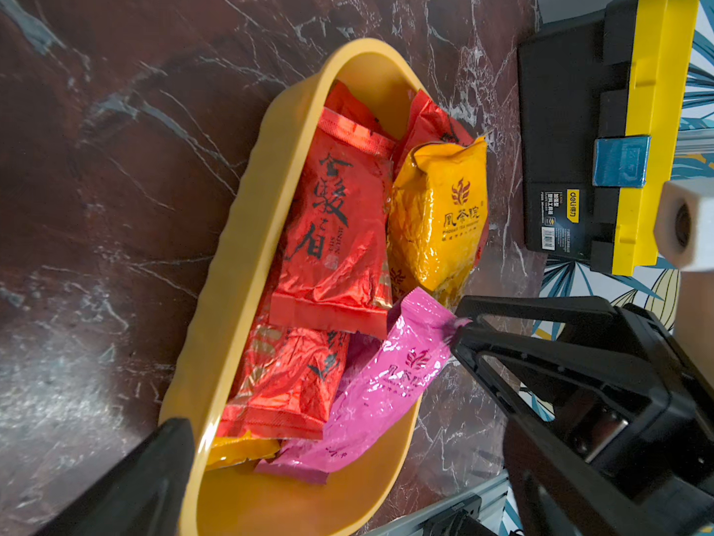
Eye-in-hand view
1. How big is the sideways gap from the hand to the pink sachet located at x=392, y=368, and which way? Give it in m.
For the pink sachet located at x=392, y=368: 0.024 m right.
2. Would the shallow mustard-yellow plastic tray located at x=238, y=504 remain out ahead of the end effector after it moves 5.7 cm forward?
No.
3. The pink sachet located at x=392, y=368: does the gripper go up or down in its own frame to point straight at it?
In the tool frame, pointing straight at the pink sachet located at x=392, y=368 requires the gripper to move down.
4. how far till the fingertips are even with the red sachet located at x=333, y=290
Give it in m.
Roughly 0.051 m.
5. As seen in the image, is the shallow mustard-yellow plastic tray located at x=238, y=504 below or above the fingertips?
In the image, the shallow mustard-yellow plastic tray located at x=238, y=504 is below the fingertips.
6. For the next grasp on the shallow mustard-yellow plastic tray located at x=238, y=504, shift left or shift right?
Left, judging by the image.
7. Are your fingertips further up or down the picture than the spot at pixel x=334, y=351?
In the picture, the fingertips appear further down.
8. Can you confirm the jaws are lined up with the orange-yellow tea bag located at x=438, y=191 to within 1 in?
No.
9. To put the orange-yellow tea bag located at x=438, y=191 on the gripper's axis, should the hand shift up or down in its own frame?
In the end effector's frame, pointing straight at the orange-yellow tea bag located at x=438, y=191 requires the gripper to move up.
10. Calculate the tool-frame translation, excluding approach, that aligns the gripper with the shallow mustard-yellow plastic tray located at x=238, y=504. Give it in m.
The alignment correction needed for the shallow mustard-yellow plastic tray located at x=238, y=504 in the gripper's own frame is 0.057 m left and 0.106 m down.
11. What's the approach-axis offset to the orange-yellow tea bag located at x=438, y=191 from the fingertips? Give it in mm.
Around 89 mm to go.
